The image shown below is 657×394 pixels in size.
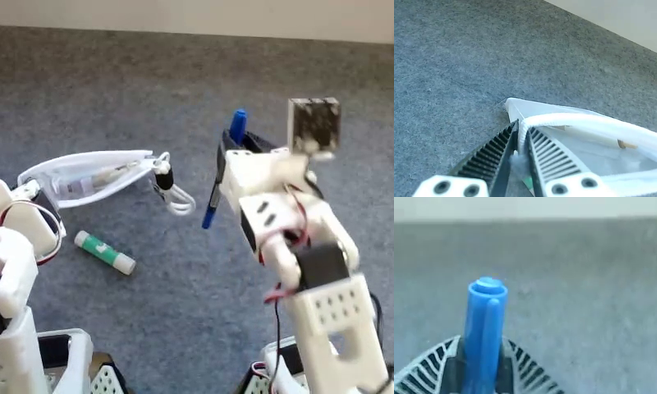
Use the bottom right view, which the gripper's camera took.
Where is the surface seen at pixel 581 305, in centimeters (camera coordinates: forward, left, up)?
(36.8, -5.7, -1.0)

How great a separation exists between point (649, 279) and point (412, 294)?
0.27m

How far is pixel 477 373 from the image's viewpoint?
120 mm

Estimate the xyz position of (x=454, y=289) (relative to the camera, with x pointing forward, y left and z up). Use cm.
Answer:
(40.5, 8.3, 0.7)

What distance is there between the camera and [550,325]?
0.36 metres

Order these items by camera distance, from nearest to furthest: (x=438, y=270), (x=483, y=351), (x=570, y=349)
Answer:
(x=483, y=351), (x=570, y=349), (x=438, y=270)

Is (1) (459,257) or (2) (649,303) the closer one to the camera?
(2) (649,303)

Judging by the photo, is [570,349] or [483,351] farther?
[570,349]

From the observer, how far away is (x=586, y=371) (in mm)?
321

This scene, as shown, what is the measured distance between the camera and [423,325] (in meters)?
0.38

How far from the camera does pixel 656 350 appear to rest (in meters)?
0.33

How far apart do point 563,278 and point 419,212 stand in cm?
26.2

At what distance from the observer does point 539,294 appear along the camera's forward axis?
0.38 meters

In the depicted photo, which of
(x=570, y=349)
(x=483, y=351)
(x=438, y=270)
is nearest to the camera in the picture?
(x=483, y=351)

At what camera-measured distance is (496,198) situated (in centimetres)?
48.4

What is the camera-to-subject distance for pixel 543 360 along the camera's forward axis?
0.33 metres

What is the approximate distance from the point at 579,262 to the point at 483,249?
0.12m

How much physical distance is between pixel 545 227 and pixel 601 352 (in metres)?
0.19

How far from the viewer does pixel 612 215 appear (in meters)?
0.46

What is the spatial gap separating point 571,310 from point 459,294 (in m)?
0.13

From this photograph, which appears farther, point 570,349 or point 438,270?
point 438,270

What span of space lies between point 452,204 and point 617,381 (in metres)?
0.34

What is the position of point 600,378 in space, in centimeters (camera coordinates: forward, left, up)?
(31.6, -6.5, -7.2)
